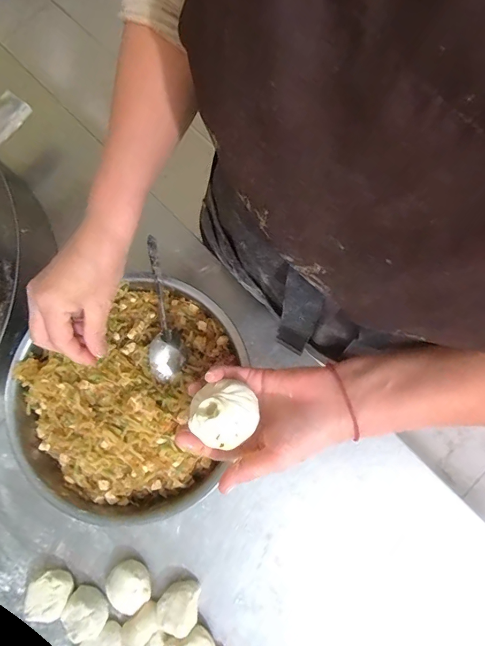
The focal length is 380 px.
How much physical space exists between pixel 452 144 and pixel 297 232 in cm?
9.1

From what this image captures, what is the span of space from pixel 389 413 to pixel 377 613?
0.330 metres

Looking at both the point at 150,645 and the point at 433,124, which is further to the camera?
the point at 150,645

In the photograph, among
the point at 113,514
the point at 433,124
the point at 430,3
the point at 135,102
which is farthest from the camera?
the point at 113,514

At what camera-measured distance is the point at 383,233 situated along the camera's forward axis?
7.52 inches

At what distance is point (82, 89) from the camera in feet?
4.682

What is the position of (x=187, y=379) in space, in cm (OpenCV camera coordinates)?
(-5.7, 6.0, 40.1)

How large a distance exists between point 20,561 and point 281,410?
0.385 metres

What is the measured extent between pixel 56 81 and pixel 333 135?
1651 millimetres

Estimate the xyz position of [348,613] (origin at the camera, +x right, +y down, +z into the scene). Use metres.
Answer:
(0.124, 0.341, 0.451)

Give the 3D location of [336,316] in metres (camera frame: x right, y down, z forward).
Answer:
(0.076, -0.005, 0.309)

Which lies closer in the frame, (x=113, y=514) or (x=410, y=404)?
(x=410, y=404)

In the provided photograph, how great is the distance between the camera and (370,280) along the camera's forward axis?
0.209m

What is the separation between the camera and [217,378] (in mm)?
323

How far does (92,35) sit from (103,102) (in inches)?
11.97

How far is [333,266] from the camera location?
22.1 centimetres

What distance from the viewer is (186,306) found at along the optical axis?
0.438 metres

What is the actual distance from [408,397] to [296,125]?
20.6 cm

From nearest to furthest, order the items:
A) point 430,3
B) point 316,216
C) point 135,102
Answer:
point 430,3 < point 316,216 < point 135,102

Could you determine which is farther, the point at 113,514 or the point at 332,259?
the point at 113,514

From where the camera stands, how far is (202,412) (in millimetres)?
306

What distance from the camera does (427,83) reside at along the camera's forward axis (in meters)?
0.140

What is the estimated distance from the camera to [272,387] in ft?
1.080
